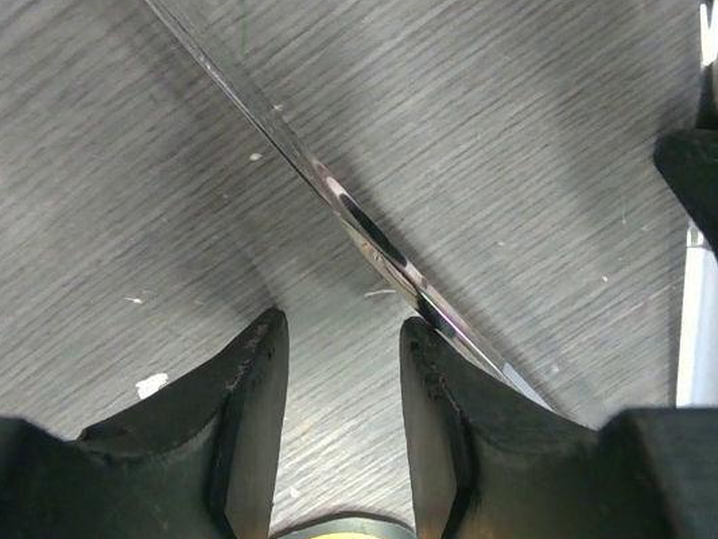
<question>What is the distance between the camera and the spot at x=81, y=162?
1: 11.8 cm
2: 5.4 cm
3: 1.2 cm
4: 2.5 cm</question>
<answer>1</answer>
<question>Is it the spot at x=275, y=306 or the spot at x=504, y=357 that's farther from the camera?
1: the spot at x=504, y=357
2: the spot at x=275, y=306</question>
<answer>1</answer>
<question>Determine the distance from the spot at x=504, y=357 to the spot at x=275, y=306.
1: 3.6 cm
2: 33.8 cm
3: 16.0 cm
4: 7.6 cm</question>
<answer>4</answer>
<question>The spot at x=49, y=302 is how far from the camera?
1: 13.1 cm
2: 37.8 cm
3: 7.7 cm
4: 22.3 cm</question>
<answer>1</answer>
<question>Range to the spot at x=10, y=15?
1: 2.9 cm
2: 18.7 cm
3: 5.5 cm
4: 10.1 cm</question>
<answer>4</answer>
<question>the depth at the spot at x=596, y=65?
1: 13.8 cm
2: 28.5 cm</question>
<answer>1</answer>
